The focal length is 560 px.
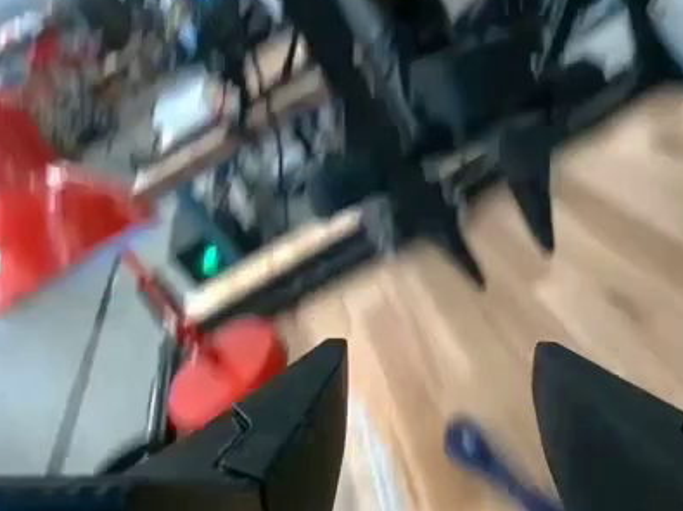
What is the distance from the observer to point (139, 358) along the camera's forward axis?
296.1 cm

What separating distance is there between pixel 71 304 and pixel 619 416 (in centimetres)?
437.5

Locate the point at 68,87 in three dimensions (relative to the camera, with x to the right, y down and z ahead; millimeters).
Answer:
(-2205, -1370, 4856)

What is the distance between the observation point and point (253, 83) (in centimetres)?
174.0

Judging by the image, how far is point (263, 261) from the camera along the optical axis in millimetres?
872

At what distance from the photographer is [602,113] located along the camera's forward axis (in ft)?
2.33

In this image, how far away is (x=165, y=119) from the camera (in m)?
2.17

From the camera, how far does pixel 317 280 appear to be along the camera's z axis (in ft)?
2.44

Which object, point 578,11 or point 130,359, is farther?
point 130,359

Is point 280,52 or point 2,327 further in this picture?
point 2,327

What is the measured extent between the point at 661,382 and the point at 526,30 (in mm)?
280

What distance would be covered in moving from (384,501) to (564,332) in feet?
0.69

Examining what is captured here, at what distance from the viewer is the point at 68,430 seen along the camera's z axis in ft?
8.85

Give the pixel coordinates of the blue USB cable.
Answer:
[510,477]

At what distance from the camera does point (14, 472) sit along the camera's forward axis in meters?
2.67

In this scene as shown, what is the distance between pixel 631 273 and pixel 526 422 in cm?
17.7

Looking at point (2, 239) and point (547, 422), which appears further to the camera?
point (2, 239)

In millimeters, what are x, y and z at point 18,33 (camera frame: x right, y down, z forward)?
(-2454, -1698, 4612)
